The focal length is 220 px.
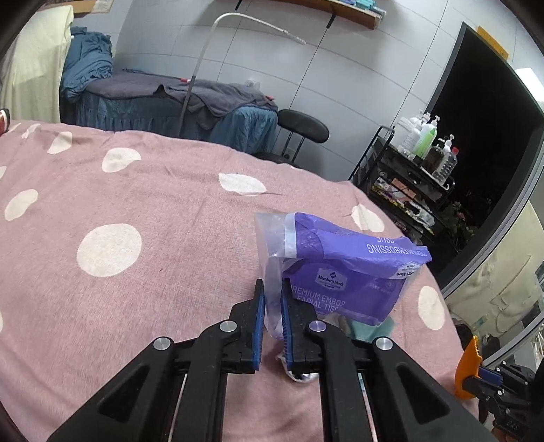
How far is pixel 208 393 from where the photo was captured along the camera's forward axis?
0.043m

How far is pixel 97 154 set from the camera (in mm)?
260

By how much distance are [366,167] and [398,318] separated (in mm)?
743

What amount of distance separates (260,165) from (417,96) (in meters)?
1.195

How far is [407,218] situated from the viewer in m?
0.658

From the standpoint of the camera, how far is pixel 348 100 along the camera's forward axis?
42.22 inches

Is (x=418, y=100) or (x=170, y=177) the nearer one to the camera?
(x=170, y=177)

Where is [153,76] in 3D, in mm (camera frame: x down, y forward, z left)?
(-1083, 1147, 876)

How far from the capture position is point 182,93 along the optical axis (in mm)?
659

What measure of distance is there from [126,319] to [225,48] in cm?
166.7

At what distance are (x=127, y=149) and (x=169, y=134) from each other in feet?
1.858

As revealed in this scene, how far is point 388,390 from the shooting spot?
0.042m

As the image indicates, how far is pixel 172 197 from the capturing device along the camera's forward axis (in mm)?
234

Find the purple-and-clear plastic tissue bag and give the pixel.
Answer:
[343, 272]

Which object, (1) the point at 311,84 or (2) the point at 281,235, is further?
(1) the point at 311,84

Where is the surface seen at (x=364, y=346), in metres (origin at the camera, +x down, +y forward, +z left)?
(0.048, 0.068, -0.036)

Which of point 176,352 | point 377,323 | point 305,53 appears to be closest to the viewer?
point 176,352

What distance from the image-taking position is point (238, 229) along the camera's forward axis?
22.3 cm
